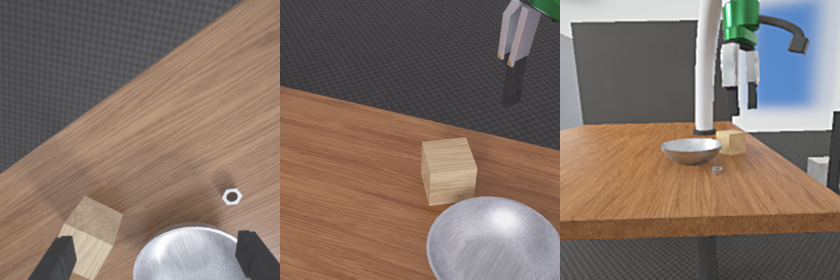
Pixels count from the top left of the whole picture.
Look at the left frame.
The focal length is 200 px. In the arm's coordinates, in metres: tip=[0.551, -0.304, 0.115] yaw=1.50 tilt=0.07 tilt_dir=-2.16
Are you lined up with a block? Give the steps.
Block: at (91, 234)
Where the gripper would land: (158, 174)
Gap right in the image ≈ -0.065 m
Gap up in the image ≈ -0.040 m
Image right, in the arm's axes = (cos(yaw), sin(yaw)) = (cos(1.50), sin(1.50)) = (0.071, 0.997)
Image up, in the arm's axes = (-sin(yaw), cos(yaw)) = (-0.997, 0.071)
Move = gap right · image right + gap up · image up = -0.065 · (0.071, 0.997) + (-0.040) · (-0.997, 0.071) = (0.035, -0.068) m
Goal = tip + move = (0.551, -0.304) + (0.035, -0.068) = (0.586, -0.372) m
Length of the move = √(0.035² + (-0.068)²) = 0.076 m
Lined up (within 0.02 m)? 0.076 ≥ 0.02, so no
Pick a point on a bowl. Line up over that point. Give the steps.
Bowl: at (191, 265)
Where the gripper would land: (158, 174)
Gap right in the image ≈ 0.039 m
Gap up in the image ≈ -0.127 m
Image right, in the arm's axes = (cos(yaw), sin(yaw)) = (cos(1.50), sin(1.50)) = (0.071, 0.997)
Image up, in the arm's axes = (-sin(yaw), cos(yaw)) = (-0.997, 0.071)
Move = gap right · image right + gap up · image up = 0.039 · (0.071, 0.997) + (-0.127) · (-0.997, 0.071) = (0.129, 0.030) m
Goal = tip + move = (0.551, -0.304) + (0.129, 0.030) = (0.680, -0.274) m
Length of the move = √(0.129² + 0.030²) = 0.132 m
Lined up before moving (within 0.02 m)? 0.132 ≥ 0.02, so no
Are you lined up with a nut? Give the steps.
Nut: at (232, 198)
Where the gripper would land: (158, 174)
Gap right in the image ≈ 0.085 m
Gap up in the image ≈ -0.028 m
Image right, in the arm's axes = (cos(yaw), sin(yaw)) = (cos(1.50), sin(1.50)) = (0.071, 0.997)
Image up, in the arm's axes = (-sin(yaw), cos(yaw)) = (-0.997, 0.071)
Move = gap right · image right + gap up · image up = 0.085 · (0.071, 0.997) + (-0.028) · (-0.997, 0.071) = (0.034, 0.083) m
Goal = tip + move = (0.551, -0.304) + (0.034, 0.083) = (0.585, -0.221) m
Length of the move = √(0.034² + 0.083²) = 0.090 m
Lined up (within 0.02 m)? 0.090 ≥ 0.02, so no
